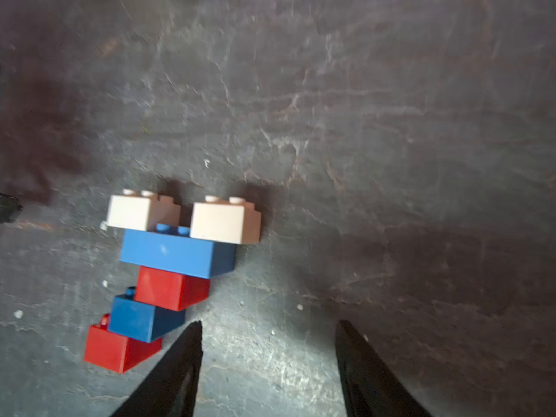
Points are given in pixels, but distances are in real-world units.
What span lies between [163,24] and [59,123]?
0.136m

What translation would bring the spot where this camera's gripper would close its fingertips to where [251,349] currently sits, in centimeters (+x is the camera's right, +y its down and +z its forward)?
(-1.2, 3.4, 5.2)

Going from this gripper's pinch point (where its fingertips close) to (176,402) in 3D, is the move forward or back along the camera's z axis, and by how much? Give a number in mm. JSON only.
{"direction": "back", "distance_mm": 22}

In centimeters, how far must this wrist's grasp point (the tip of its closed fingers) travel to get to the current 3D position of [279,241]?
6.4

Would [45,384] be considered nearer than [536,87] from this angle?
No

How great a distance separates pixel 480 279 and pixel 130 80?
0.933 feet

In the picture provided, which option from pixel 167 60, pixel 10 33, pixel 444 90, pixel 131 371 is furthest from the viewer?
pixel 10 33

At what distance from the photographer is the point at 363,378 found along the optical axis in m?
0.076

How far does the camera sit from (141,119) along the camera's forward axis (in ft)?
0.631

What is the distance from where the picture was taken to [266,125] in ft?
0.540

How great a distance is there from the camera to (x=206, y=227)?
5.15 inches

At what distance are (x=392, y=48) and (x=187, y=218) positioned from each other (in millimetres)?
173

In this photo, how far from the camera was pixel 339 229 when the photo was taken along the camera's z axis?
145 millimetres

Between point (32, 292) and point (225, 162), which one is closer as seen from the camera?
point (225, 162)

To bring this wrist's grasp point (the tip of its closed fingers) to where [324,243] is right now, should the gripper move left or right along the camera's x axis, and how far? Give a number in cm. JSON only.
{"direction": "right", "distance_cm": 3.3}

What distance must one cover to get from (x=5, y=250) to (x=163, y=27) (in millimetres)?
249

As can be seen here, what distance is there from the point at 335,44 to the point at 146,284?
18.9 cm

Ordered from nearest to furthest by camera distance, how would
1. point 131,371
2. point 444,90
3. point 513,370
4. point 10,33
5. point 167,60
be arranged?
point 513,370
point 444,90
point 131,371
point 167,60
point 10,33

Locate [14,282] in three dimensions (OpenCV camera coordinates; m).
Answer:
(-0.245, 0.064, 0.204)

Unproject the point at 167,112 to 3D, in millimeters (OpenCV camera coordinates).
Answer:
(-91, -73, 187)

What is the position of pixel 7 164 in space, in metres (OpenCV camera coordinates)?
(-0.283, -0.043, 0.228)

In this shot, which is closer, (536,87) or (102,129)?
(536,87)

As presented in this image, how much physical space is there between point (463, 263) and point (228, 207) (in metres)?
0.127

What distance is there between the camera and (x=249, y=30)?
17.8cm

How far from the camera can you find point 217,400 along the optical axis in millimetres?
149

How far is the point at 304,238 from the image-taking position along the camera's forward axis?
0.488ft

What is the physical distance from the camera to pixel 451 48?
143mm
